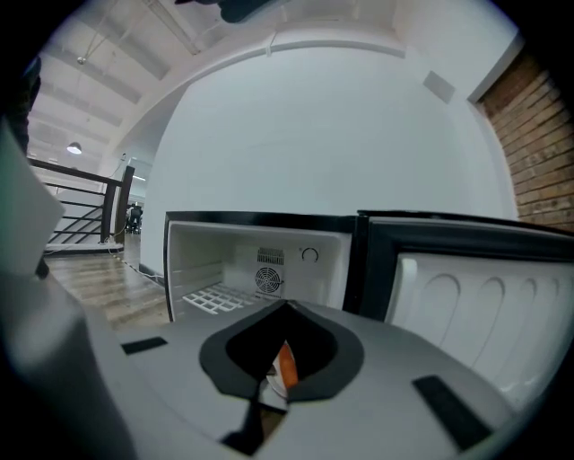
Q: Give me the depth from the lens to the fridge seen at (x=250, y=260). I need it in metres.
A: Maybe 0.432 metres.
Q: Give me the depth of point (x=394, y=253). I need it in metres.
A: Maybe 0.096 metres.
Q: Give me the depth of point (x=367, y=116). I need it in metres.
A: Maybe 0.492 metres.
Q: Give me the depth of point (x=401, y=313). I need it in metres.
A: Maybe 0.084 metres.
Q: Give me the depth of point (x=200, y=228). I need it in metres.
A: Maybe 0.250 metres.
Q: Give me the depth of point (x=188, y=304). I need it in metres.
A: Maybe 0.293 metres.
